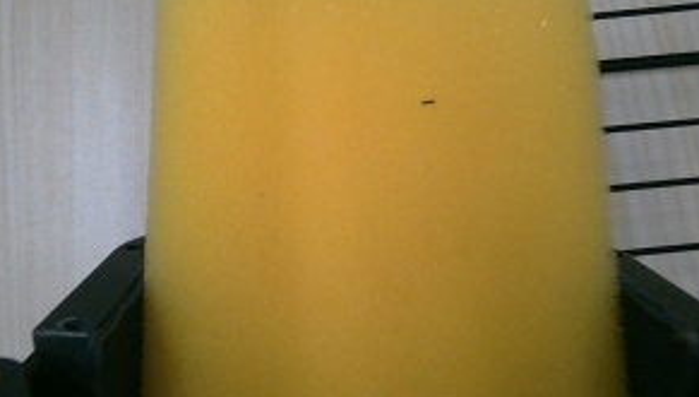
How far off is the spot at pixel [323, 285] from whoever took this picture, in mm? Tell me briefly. The distance between the lens and the spot at pixel [323, 285] is 72 mm.
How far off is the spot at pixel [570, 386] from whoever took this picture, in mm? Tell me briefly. The distance between the lens and the spot at pixel [570, 386] is 73 mm.
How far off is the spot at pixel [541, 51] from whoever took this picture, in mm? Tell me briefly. The distance between the lens and the spot at pixel [541, 51] is 79 mm.
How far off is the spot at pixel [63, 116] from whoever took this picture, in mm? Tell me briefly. The distance between the lens and the spot at pixel [63, 116] is 178 mm.
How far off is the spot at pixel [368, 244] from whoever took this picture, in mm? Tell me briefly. The distance between the lens and the spot at pixel [368, 244] is 73 mm.
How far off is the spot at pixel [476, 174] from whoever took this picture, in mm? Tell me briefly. The distance between the lens and the spot at pixel [476, 174] is 75 mm.
